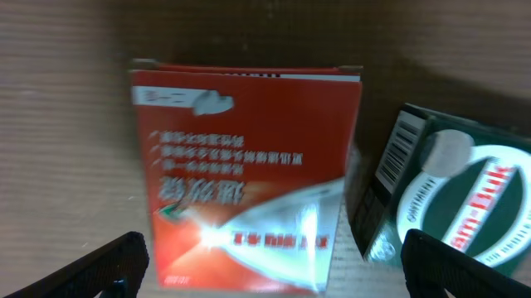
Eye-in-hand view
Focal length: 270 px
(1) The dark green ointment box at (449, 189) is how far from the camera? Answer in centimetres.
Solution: 9.5
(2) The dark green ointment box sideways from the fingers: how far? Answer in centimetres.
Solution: 6.6 right
